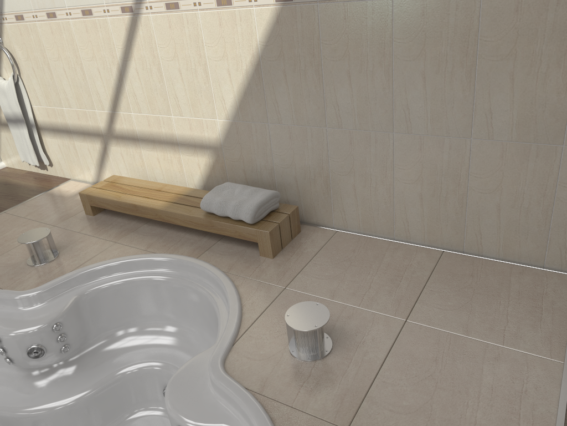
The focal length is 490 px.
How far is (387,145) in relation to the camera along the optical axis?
2.03m

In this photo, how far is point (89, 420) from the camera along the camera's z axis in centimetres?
217

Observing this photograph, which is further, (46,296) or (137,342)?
(137,342)

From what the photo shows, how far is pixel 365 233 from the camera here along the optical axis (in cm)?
229

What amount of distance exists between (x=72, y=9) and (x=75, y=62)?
0.98 ft

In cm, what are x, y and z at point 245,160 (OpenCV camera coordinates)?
(-19, -26, 247)

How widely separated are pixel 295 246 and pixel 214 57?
95 cm

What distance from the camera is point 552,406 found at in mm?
1360

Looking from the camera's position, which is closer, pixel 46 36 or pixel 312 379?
pixel 312 379

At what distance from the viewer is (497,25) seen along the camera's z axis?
1.63 meters

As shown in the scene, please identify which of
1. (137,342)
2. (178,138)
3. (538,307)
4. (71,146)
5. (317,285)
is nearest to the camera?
(538,307)

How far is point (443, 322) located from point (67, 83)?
2.49m

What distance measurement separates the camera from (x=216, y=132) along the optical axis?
8.16ft

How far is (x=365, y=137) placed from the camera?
6.78ft

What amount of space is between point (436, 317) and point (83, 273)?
1.54 metres

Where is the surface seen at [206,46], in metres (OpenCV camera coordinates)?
(-0.36, -0.77, 2.28)

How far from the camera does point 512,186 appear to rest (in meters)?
1.84

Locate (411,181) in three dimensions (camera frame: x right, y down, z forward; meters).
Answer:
(0.53, -0.13, 2.05)

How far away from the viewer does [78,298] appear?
2.19m

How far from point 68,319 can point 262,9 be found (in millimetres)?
1559

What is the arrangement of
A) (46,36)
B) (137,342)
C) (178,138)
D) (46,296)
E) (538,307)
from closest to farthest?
(538,307) < (46,296) < (137,342) < (178,138) < (46,36)

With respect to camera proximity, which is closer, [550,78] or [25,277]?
[550,78]

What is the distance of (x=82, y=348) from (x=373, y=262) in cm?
139
